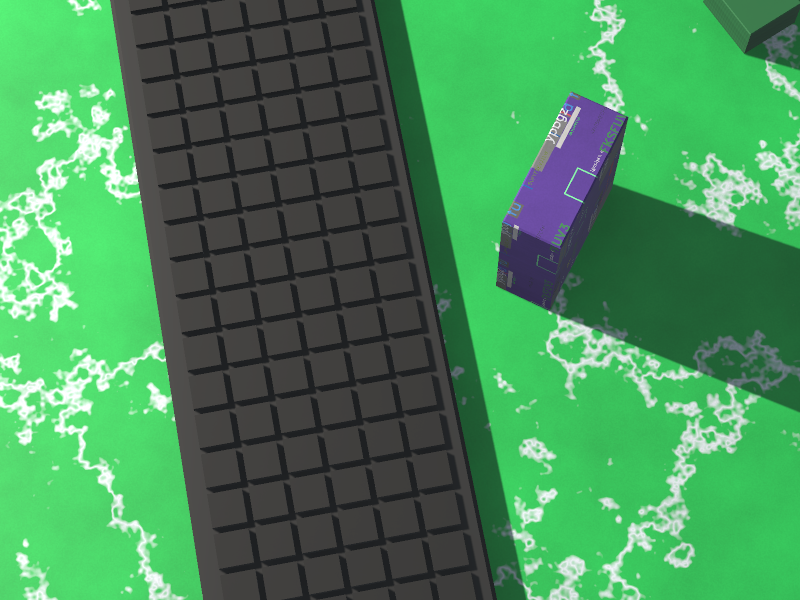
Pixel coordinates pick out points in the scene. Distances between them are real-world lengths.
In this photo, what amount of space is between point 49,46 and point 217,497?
25.5 centimetres

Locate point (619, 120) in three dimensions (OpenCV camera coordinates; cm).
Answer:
(9.8, -8.0, 87.6)

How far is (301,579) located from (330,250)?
0.159m

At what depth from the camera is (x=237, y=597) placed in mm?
878

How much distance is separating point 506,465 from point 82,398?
20.2cm

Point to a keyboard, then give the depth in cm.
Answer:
[297,305], 92.6 cm

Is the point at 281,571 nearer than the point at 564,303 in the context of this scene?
Yes

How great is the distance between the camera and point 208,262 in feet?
3.062

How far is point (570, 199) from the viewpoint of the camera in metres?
0.864

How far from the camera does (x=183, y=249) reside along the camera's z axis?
932 millimetres

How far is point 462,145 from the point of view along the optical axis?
0.967 metres

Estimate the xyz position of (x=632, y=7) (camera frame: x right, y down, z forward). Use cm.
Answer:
(11.7, -14.8, 99.0)

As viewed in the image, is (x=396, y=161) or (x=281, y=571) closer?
(x=281, y=571)

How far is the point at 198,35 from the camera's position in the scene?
971 mm

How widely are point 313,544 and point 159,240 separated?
167 millimetres

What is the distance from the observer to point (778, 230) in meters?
0.950

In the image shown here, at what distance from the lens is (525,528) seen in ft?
2.965
